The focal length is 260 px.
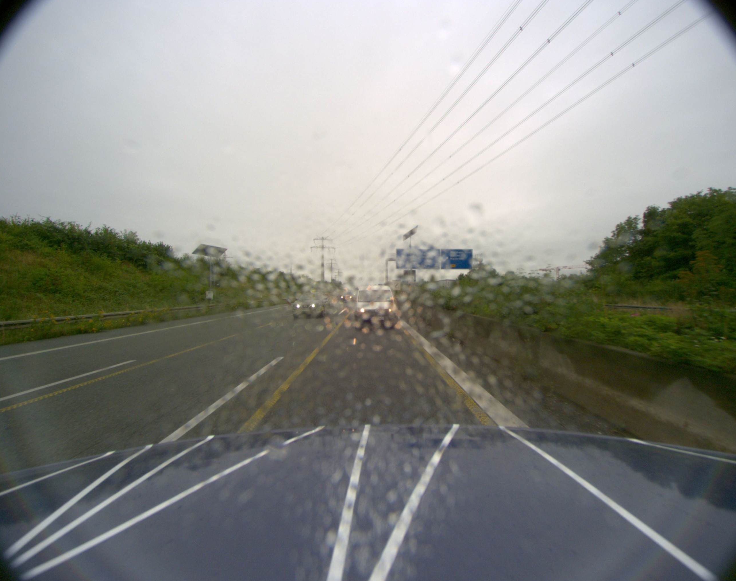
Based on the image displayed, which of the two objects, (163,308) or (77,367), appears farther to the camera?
(163,308)

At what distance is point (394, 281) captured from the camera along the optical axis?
40.3 m

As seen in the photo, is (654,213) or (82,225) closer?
(82,225)

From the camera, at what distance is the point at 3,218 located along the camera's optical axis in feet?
56.9

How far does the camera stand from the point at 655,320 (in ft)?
12.1

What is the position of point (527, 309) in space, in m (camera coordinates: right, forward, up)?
(3.04, 5.00, -0.37)

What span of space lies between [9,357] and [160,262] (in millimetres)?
24202

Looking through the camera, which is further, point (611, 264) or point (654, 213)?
point (611, 264)

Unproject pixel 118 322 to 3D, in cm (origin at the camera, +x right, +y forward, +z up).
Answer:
(-1323, 1383, -169)

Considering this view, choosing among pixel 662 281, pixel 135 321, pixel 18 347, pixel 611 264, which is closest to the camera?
pixel 18 347

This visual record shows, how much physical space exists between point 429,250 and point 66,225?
5027cm

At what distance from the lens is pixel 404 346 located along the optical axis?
25.4 feet

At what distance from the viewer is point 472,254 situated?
55.1 m

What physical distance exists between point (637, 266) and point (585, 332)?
38.8m

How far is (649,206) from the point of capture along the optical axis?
30612 millimetres

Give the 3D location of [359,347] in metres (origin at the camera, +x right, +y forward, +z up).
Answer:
(-0.25, 7.71, -1.69)

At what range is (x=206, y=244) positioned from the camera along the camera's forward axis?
23.6 meters

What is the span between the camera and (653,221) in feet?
99.1

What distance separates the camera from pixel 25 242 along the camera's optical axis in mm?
17295

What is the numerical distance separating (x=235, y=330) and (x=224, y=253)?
17.2 metres

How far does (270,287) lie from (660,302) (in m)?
52.2

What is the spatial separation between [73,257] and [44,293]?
6.03 m

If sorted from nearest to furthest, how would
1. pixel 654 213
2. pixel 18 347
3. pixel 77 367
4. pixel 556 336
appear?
pixel 556 336 < pixel 77 367 < pixel 18 347 < pixel 654 213
